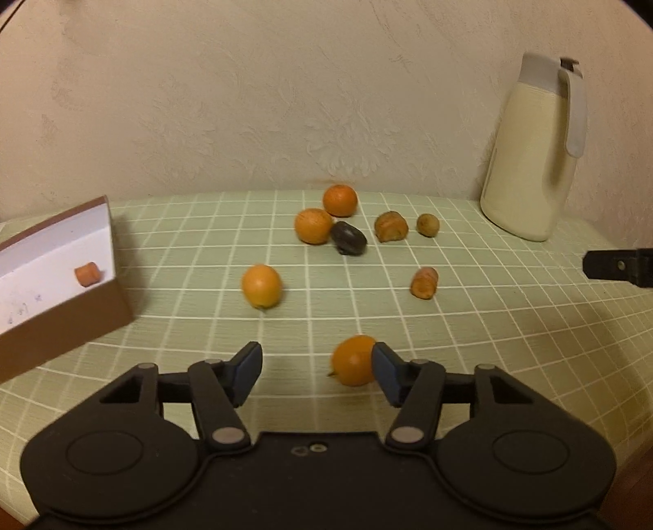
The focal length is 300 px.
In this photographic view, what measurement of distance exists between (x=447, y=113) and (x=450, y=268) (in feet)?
0.85

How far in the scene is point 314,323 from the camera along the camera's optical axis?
236 millimetres

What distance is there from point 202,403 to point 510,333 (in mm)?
258

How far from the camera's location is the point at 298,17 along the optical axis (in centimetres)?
29.0

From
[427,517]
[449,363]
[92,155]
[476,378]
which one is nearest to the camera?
[427,517]

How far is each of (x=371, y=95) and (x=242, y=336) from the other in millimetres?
358

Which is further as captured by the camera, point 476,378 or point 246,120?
point 246,120

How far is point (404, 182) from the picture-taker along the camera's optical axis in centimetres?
45.5

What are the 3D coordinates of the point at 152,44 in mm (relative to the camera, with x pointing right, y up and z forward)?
(-235, 326, 281)

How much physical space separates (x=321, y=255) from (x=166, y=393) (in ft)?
0.77

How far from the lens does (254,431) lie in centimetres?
16.3

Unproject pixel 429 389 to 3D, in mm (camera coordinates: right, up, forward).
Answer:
(32, -33, 81)

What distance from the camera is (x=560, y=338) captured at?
225 millimetres

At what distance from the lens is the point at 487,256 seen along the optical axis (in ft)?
1.07

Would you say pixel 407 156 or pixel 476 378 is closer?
pixel 476 378

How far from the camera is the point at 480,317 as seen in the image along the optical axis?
24.7 cm

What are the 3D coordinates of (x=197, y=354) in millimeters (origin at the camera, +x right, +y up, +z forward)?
(-88, -56, 203)

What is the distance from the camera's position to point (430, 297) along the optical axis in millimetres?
258

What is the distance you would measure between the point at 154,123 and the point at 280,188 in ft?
0.73

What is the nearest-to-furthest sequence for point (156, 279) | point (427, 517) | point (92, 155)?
point (427, 517) → point (156, 279) → point (92, 155)

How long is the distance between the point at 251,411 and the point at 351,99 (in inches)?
15.60

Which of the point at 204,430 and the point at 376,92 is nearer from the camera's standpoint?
the point at 204,430

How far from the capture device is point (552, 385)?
0.18m
